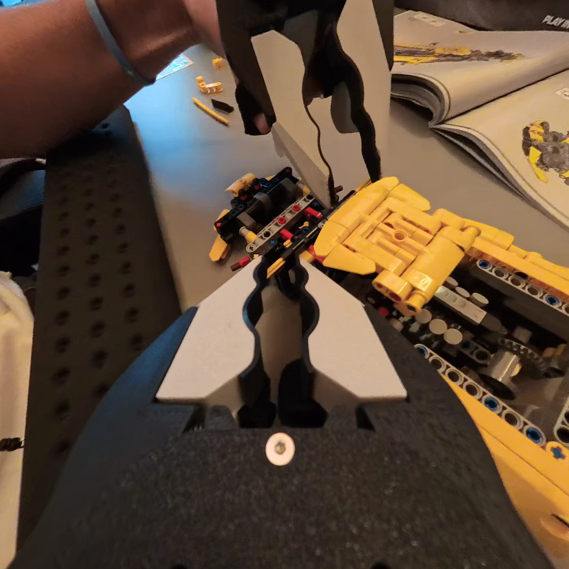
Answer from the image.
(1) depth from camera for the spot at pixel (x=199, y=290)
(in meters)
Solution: Roughly 0.19m from the viewpoint.
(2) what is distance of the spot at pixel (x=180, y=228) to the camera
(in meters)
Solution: Roughly 0.22m.
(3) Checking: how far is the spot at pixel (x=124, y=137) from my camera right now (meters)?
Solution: Maybe 0.27m.
